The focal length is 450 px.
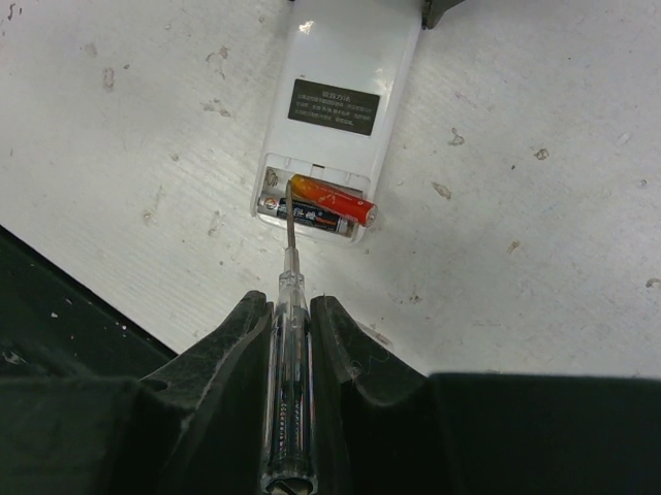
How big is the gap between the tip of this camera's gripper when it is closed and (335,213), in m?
0.065

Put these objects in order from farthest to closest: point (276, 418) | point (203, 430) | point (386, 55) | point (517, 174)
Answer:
point (517, 174) > point (386, 55) > point (276, 418) > point (203, 430)

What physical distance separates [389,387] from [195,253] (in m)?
0.183

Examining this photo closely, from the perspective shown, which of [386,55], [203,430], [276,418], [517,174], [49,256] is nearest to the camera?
[203,430]

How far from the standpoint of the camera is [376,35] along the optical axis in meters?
0.184

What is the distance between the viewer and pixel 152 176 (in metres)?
0.228

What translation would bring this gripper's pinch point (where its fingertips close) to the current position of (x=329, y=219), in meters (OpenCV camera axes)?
(0.013, -0.031, 0.057)

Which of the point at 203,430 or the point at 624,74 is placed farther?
the point at 624,74

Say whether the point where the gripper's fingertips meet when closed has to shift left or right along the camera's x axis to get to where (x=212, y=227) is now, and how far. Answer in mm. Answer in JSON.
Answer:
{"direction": "left", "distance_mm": 48}

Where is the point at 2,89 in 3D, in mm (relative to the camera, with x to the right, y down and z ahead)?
(-177, -86, 228)

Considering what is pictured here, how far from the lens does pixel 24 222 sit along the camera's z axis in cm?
24.4

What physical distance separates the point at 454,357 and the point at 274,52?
0.567ft

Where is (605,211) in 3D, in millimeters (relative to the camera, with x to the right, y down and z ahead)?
(122, -16, 206)

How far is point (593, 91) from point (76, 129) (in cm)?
24.8

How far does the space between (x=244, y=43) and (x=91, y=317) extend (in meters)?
0.174

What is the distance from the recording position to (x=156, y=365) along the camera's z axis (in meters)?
0.253

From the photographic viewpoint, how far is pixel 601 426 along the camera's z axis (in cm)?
3.2

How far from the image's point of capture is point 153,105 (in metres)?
0.220

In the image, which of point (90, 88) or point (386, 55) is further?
point (90, 88)

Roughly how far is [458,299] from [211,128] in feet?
0.485

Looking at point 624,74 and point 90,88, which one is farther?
point 90,88

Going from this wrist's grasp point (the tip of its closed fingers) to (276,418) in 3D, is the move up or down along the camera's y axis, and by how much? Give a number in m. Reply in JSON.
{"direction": "down", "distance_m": 0.020}

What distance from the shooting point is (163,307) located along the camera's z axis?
0.245 metres

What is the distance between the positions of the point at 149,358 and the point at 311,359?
0.173 meters

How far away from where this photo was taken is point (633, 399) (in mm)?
34

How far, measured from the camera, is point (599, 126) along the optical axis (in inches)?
7.82

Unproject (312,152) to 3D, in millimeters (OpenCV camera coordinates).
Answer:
(-8, -42, 198)
